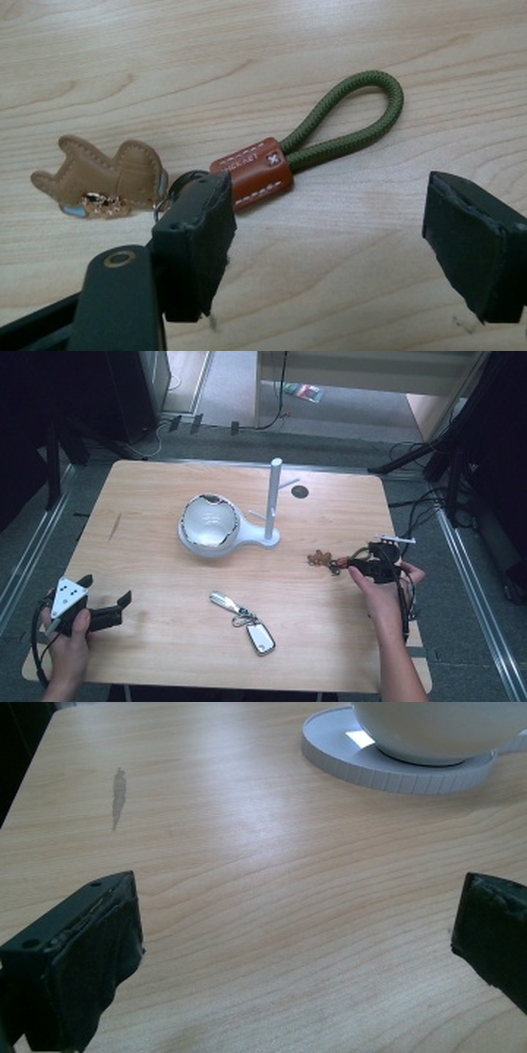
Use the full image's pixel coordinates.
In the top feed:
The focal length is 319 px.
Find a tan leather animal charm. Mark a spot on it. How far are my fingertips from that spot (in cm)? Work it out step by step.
Where the fingertips would meet: at (329, 193), depth ≈ 11.2 cm
Tan leather animal charm: at (105, 176), depth ≈ 13.3 cm
Forward = object depth − fingertip depth = 13.3 − 11.2 = 2.1 cm
Right of the fingertips ≈ -9.2 cm
Down from the fingertips ≈ -0.6 cm
Total distance = √(forward² + right² + down²) = √(2.1² + (-9.2)² + (-0.6)²) = 9.5 cm
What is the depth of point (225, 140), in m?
0.16
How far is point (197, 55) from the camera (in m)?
0.17
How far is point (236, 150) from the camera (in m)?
0.15
